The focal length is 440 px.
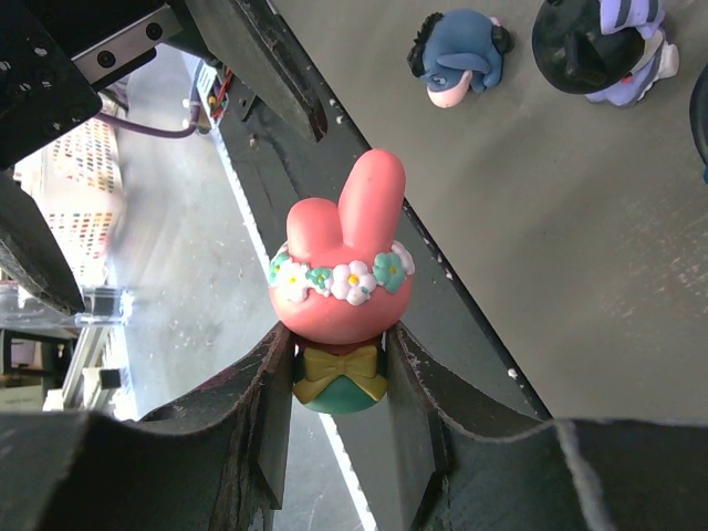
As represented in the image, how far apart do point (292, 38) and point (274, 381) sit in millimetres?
309

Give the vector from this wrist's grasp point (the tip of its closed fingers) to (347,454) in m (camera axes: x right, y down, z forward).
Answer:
(0.000, 0.086, 0.099)

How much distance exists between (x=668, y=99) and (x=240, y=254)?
29.8cm

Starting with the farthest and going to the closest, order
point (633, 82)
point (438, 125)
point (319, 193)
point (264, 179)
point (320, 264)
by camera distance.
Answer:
1. point (264, 179)
2. point (319, 193)
3. point (438, 125)
4. point (633, 82)
5. point (320, 264)

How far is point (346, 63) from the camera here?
10.93 inches

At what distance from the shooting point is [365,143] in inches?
10.28

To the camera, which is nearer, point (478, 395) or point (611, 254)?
point (478, 395)

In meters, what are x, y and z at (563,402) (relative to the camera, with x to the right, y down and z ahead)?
(0.081, 0.051, 0.166)

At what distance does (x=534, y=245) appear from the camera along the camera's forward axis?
0.178 metres

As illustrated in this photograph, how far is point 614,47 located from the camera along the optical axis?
123 millimetres

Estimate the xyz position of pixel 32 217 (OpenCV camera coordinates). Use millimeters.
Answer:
(-93, -15, 124)

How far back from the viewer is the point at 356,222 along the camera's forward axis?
4.65 inches

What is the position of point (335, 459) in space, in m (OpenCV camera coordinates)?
(-0.011, 0.113, 0.257)

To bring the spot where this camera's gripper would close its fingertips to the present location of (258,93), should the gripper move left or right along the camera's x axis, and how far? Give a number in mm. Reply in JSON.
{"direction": "left", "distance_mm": 27}

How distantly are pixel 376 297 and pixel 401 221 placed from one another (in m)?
0.120

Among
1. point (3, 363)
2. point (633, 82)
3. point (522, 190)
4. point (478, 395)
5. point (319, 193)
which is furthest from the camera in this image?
point (3, 363)

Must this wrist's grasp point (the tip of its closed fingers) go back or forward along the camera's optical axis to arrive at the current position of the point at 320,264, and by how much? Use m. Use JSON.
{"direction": "back", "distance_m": 0.031}

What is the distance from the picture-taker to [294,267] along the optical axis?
0.119 m

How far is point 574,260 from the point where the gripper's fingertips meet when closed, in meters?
0.094

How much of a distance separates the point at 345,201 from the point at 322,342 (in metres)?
0.041

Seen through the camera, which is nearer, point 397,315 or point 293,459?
point 397,315

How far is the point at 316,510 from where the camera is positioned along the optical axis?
267 millimetres

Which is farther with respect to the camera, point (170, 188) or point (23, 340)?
point (23, 340)

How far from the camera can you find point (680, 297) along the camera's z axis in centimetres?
14.1

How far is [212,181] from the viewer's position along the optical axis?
1.355 feet

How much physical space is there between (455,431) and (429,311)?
0.510 feet

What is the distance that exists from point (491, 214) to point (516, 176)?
0.063ft
